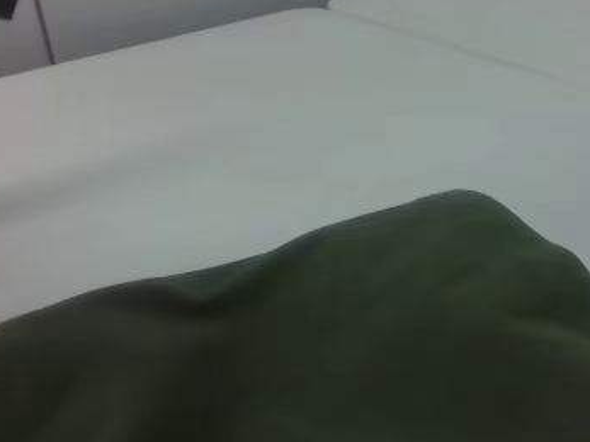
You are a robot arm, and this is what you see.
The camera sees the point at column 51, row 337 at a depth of 0.310 metres.
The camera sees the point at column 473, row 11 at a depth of 0.784 metres.
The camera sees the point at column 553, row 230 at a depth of 0.440 metres.
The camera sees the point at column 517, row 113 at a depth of 0.576 metres.
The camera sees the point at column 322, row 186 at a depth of 0.520 metres.
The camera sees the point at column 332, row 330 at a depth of 0.318 metres.
